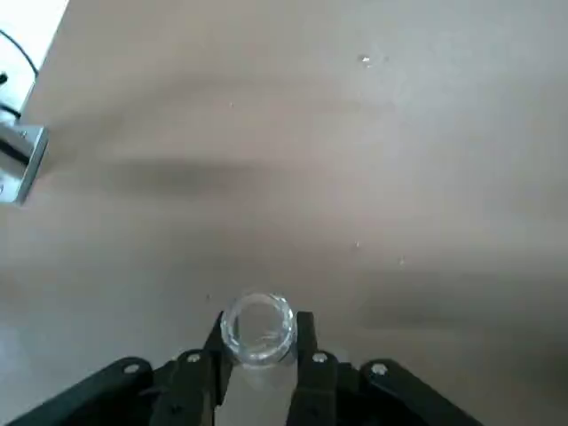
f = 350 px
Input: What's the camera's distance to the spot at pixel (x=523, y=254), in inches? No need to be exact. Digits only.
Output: 10
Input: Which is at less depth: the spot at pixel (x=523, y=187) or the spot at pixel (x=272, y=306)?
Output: spot at pixel (x=272, y=306)
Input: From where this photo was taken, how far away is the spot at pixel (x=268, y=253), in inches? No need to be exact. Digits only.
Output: 11
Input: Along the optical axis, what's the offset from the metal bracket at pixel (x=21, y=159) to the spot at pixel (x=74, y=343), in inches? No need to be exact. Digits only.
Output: -2
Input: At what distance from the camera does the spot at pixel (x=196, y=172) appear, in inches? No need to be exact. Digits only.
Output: 12
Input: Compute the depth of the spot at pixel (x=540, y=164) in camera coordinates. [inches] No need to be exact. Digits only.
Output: 11
